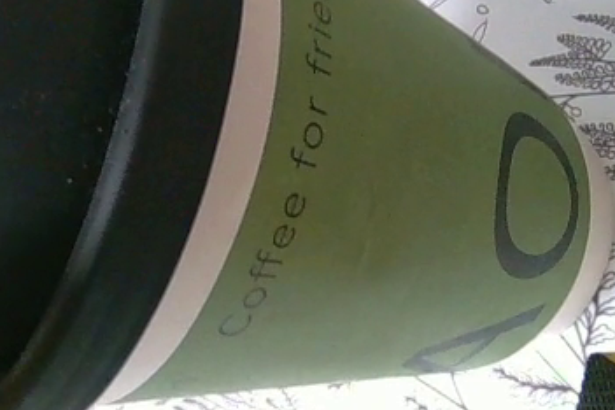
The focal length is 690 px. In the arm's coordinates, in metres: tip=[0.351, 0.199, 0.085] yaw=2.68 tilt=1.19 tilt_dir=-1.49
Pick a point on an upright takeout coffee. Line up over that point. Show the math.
Upright takeout coffee: at (386, 183)
Where the gripper would land: (259, 389)
Gap right in the picture ≈ 0.027 m
Gap up in the picture ≈ 0.021 m
Picture right, in the arm's axes = (cos(yaw), sin(yaw)) = (cos(2.68), sin(2.68)) = (-0.895, 0.445)
Picture up, in the arm's axes = (-sin(yaw), cos(yaw)) = (-0.445, -0.895)
Move = gap right × picture right + gap up × picture up = 0.027 × (-0.895, 0.445) + 0.021 × (-0.445, -0.895) = (-0.034, -0.007) m
Target = tip + move = (0.351, 0.199) + (-0.034, -0.007) = (0.317, 0.192) m
Length of the move = √((-0.034)² + (-0.007)²) = 0.035 m
Lined up to begin with (within 0.02 m)? 0.035 ≥ 0.02, so no
